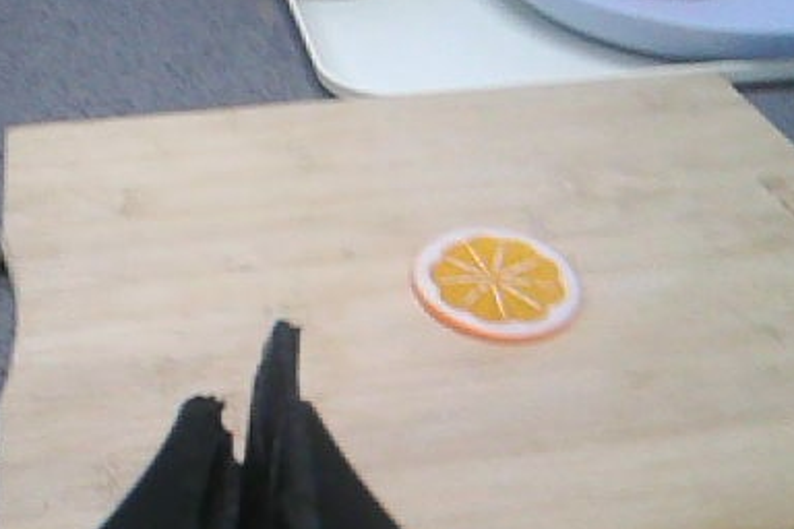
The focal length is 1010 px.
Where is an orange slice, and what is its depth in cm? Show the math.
Pixel: (489, 282)
Edge pixels: (412, 273), (580, 294)
Apparent size = √((580 − 412)² + (294 − 273)²) = 169 px
True size ≈ 5.8 cm
Distance = focal length × true size / apparent size = 1010 × 5.8 / 169 = 34.7 cm
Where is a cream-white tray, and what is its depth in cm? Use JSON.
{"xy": [437, 27], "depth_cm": 54.5}
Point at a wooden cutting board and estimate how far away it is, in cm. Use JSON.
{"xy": [718, 420], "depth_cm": 31.3}
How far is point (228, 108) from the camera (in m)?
0.483
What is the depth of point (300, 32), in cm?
52.3
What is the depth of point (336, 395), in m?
0.318
